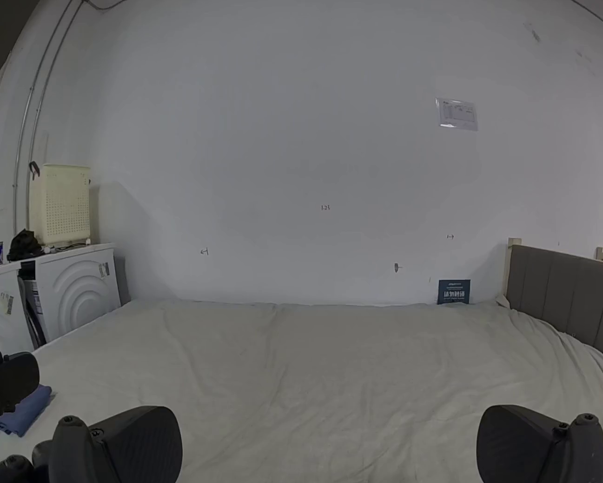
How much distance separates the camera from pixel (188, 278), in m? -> 1.396 metres
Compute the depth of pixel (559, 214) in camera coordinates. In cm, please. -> 101.2 centimetres
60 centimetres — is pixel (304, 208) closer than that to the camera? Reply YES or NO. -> NO
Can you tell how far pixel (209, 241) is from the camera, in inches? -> 53.5 inches
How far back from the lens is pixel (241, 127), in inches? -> 51.0 inches
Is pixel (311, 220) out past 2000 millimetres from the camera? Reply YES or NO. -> NO
